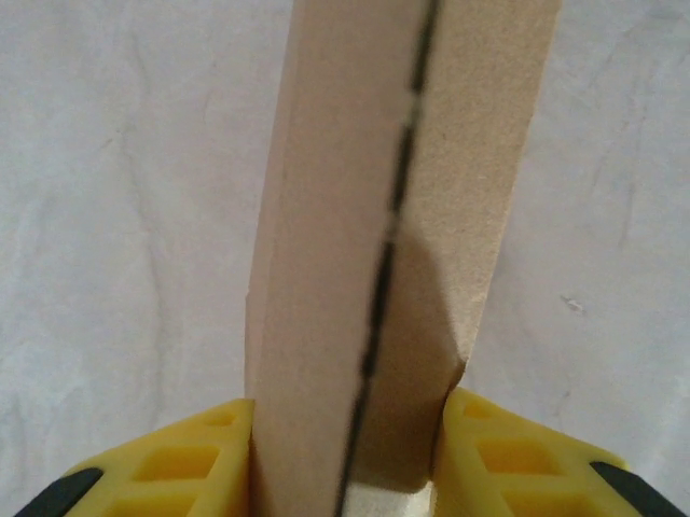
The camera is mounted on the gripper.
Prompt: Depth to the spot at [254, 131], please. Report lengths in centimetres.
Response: Approximately 23.6 cm

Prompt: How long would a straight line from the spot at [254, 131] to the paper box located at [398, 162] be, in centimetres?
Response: Approximately 19.2 cm

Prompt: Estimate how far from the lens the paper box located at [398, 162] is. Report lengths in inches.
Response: Approximately 2.4 in

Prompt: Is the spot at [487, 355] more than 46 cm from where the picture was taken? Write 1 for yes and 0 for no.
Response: 0

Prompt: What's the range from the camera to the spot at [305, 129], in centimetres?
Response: Approximately 7.3 cm

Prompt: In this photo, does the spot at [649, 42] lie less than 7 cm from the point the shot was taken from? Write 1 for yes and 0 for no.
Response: 0

